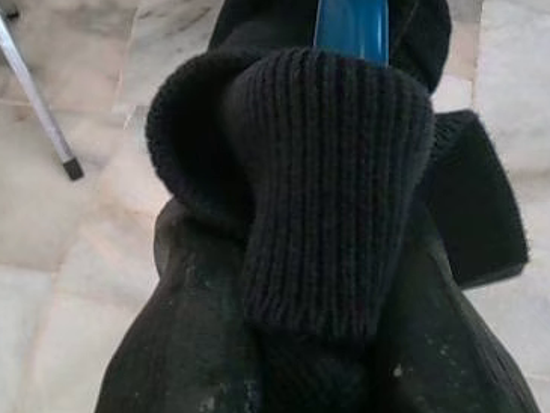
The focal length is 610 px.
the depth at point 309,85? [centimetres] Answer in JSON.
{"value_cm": 5.9}
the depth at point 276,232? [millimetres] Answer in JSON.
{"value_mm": 61}
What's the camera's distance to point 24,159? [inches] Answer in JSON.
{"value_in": 36.5}
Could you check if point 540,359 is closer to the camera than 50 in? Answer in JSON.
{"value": true}
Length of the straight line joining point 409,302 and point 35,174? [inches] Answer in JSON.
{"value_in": 36.8}
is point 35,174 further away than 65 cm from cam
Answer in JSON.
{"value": true}
